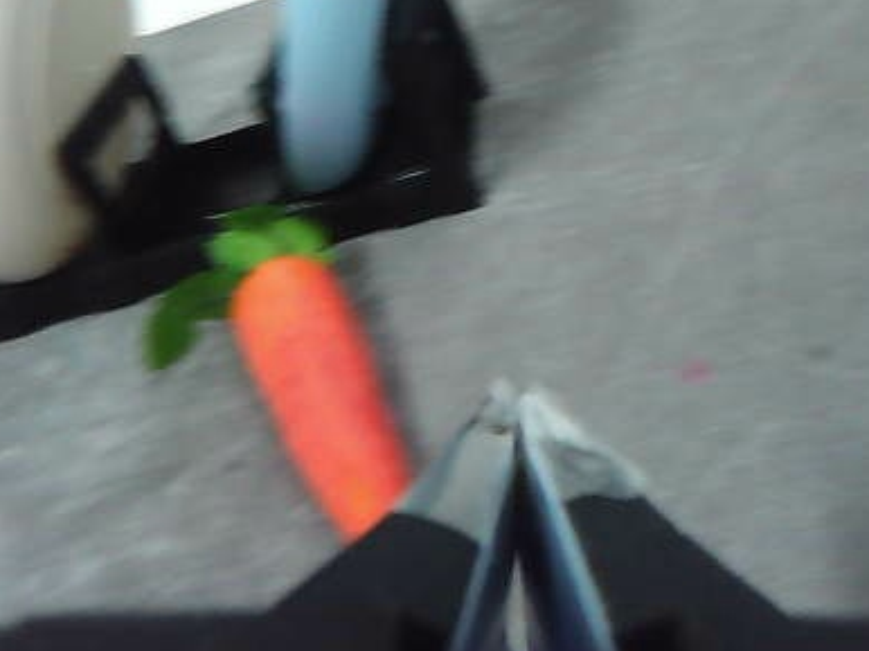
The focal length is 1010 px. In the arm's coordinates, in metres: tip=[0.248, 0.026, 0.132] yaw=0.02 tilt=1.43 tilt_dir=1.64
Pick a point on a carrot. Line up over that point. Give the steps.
Carrot: at (318, 372)
Going straight down, the gripper lands: below the picture
Error right in the picture ≈ -0.093 m
Error up in the picture ≈ 0.151 m
Picture right, in the arm's axes = (cos(yaw), sin(yaw)) = (cos(0.02), sin(0.02)) = (1.000, 0.020)
Picture up, in the arm's axes = (-sin(yaw), cos(yaw)) = (-0.020, 1.000)
Move = error right * picture right + error up * picture up = -0.093 * (1.000, 0.020) + 0.151 * (-0.020, 1.000) = (-0.096, 0.149) m
New position = tip + move = (0.248, 0.026) + (-0.096, 0.149) = (0.152, 0.175) m
Length of the move = sqrt((-0.096)^2 + 0.149^2) = 0.177 m
Already lined up (within 0.02 m)? 0.177 >= 0.02, so no
